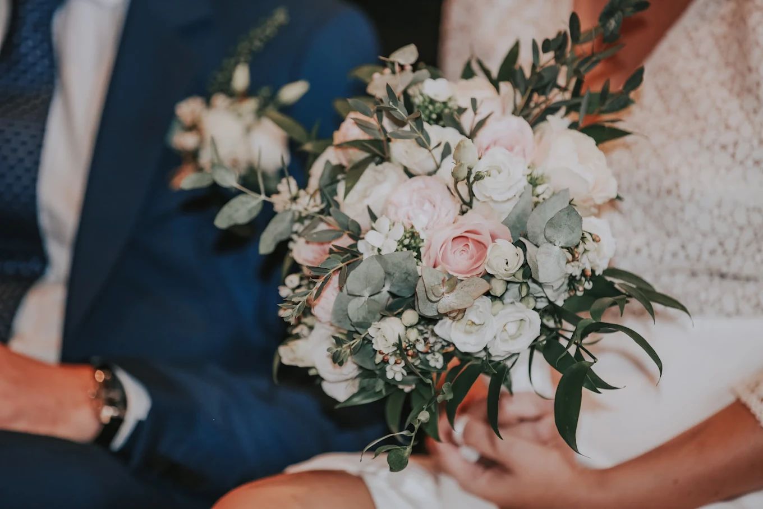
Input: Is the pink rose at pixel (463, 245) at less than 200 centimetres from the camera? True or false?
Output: true
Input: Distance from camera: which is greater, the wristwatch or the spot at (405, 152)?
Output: the wristwatch
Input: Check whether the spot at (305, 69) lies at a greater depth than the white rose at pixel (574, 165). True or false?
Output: true
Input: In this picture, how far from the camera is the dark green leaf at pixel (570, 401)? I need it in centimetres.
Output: about 70.7 centimetres
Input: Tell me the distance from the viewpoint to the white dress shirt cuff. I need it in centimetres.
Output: about 96.6 centimetres
